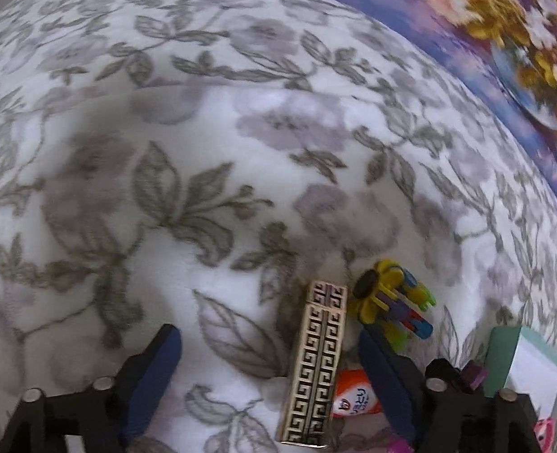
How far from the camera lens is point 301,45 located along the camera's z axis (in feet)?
0.66

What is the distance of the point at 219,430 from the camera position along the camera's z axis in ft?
0.35

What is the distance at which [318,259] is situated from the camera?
0.15 metres

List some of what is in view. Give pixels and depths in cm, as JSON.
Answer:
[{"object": "patterned box", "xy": [315, 363], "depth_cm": 10.5}]

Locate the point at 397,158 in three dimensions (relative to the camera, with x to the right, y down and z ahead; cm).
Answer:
(8.4, -4.9, 18.1)

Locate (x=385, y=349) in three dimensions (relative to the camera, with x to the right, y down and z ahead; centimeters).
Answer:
(4.0, 4.4, 8.9)

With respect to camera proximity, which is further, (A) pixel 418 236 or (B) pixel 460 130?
(B) pixel 460 130

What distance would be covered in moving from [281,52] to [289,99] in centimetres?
6.9

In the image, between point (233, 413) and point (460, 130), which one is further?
point (460, 130)

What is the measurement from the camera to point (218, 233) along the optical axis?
137 millimetres

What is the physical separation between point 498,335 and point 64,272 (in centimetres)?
30.0

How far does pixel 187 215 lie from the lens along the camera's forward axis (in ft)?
0.44

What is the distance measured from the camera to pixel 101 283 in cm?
11.4

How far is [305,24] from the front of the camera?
21.4 cm

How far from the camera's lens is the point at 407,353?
143 millimetres

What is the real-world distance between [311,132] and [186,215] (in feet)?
0.31

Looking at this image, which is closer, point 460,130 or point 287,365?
point 287,365

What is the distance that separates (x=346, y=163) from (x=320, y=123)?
0.03 m
